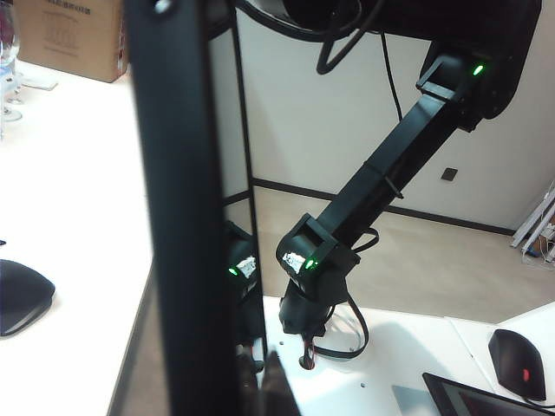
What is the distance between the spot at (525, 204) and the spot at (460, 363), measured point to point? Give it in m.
2.6 m
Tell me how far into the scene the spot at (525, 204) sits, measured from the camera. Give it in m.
2.7 m
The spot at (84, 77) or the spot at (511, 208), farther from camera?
the spot at (511, 208)
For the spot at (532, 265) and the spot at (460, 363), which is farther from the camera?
the spot at (532, 265)
